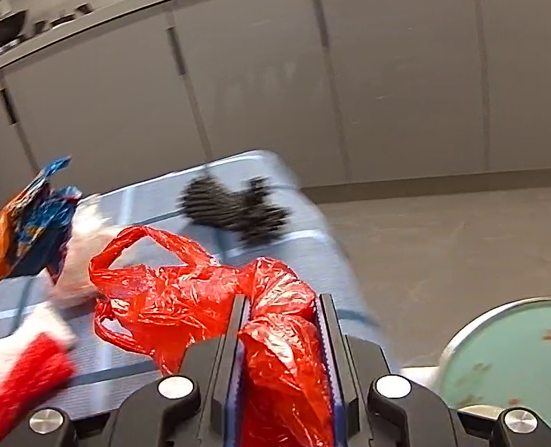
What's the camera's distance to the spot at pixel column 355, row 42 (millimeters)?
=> Depth: 1021 mm.
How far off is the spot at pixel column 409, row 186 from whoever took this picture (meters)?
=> The camera is 1.228 m from the spot at pixel column 409, row 186.
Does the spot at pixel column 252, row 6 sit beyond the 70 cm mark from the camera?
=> Yes.
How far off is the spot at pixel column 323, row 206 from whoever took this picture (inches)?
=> Somewhere near 52.4 in.
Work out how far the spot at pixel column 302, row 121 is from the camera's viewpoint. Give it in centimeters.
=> Somewhere near 118.4 cm.
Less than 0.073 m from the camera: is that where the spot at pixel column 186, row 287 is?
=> No.
